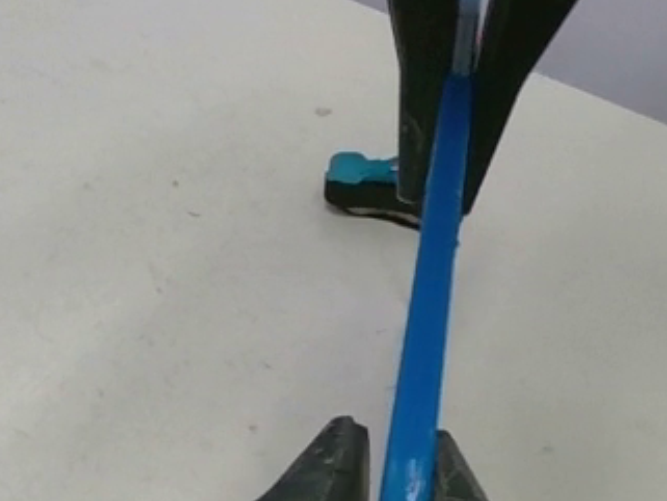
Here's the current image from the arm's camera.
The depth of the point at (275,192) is 518 millimeters.
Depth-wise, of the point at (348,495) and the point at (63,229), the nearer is the point at (348,495).
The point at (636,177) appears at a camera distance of 601 millimeters.
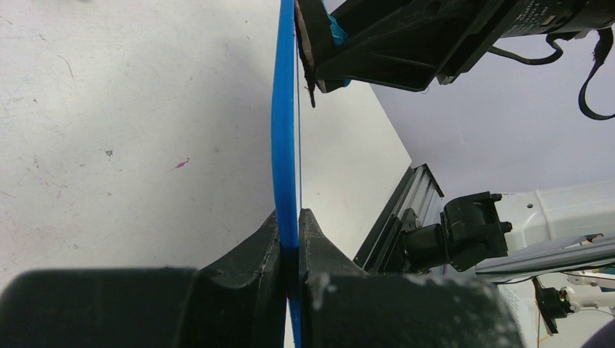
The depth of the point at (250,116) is 354 millimeters.
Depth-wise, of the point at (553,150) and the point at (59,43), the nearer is the point at (59,43).
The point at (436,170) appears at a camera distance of 737 millimeters.
